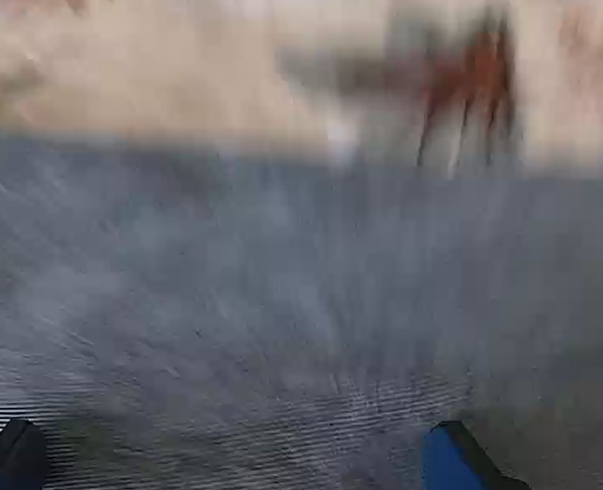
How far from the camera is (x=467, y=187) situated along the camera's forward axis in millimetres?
157

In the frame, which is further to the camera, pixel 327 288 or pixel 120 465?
pixel 327 288

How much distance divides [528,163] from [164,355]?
0.139m

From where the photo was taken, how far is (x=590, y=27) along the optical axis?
0.862 ft

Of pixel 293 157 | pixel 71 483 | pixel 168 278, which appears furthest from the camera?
pixel 293 157

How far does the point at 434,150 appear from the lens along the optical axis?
16.3cm

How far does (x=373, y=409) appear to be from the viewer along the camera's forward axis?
11.2 cm

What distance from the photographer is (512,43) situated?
9.14 inches

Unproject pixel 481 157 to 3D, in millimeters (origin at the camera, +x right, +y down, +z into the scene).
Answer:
(62, -30, 167)

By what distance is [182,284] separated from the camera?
0.403ft

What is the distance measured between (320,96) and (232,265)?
0.091 metres

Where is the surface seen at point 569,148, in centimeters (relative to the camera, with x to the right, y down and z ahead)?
(11.4, -4.2, 19.5)

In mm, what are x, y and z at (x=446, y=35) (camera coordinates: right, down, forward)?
(72, -101, 228)

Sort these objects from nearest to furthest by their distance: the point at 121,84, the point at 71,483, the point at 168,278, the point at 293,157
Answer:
1. the point at 71,483
2. the point at 168,278
3. the point at 293,157
4. the point at 121,84

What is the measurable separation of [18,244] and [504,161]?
6.10 inches

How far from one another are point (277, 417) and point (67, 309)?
0.184 feet

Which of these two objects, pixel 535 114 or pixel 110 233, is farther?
pixel 535 114

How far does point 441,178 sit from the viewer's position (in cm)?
15.7

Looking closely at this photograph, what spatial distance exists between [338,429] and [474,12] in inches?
9.06

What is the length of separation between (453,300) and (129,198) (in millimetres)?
91

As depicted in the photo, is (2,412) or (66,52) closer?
(2,412)

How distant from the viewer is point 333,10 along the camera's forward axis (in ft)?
0.745

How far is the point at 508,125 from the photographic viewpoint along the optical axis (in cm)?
19.7
